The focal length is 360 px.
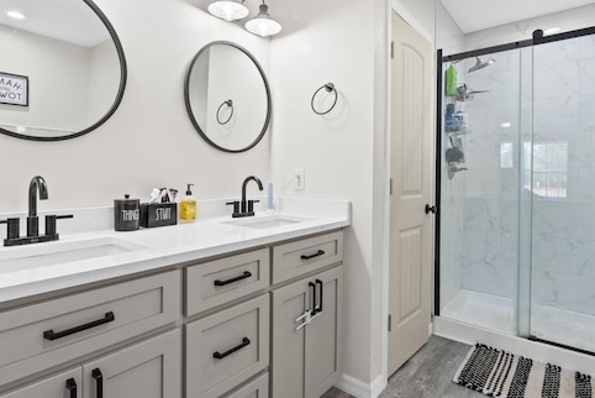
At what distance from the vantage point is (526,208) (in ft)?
8.72

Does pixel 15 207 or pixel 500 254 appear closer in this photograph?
pixel 15 207

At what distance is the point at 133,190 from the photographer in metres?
1.70

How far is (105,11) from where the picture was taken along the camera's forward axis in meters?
1.56

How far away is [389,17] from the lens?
197cm

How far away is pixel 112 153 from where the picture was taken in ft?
5.30

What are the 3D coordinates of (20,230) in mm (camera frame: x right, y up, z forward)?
(-1024, -115, 1333)

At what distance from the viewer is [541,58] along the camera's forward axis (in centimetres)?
259

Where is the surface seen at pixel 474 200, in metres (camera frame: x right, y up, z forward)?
(1.43, -0.01, 2.95)

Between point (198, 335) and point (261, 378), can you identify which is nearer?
point (198, 335)

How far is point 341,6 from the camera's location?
78.3 inches

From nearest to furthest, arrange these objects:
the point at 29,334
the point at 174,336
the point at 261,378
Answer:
1. the point at 29,334
2. the point at 174,336
3. the point at 261,378

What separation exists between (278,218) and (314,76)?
34.3 inches

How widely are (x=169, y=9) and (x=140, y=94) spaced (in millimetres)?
486

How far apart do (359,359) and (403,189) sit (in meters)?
1.01

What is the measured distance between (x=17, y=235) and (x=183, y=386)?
2.59 ft

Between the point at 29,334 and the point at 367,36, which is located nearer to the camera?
the point at 29,334

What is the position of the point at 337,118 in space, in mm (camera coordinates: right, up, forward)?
(226, 457, 2029)

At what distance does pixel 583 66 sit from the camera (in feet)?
8.35

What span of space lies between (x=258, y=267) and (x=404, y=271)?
3.91 ft

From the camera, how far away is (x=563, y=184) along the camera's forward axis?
8.72 feet

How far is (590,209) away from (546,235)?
0.34 metres

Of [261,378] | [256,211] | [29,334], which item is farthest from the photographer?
[256,211]
